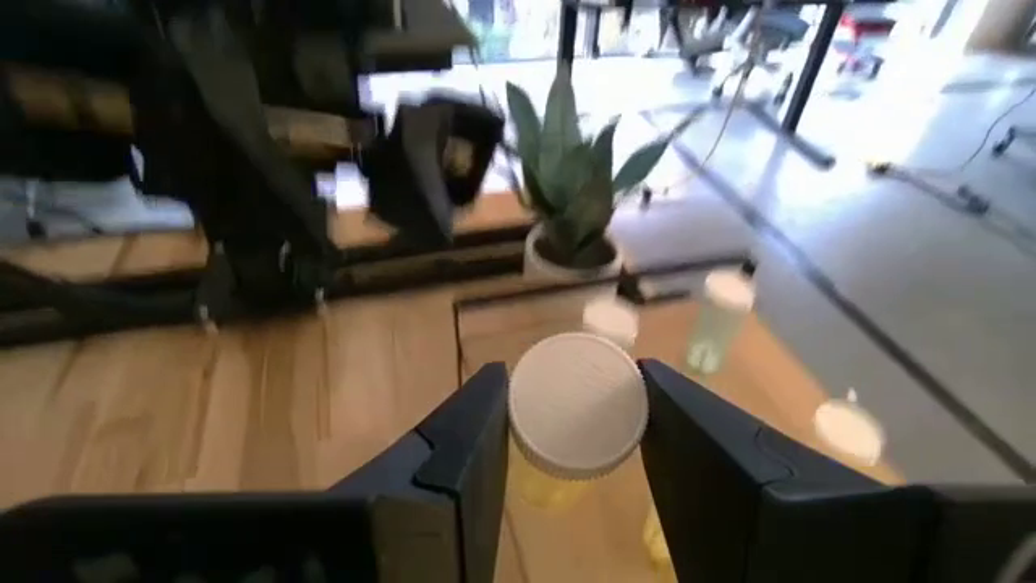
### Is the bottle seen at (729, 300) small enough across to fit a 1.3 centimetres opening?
no

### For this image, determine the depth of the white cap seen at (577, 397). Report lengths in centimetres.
9.6

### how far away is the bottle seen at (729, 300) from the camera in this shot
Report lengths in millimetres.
273

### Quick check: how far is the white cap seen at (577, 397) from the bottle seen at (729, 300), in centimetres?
20.1

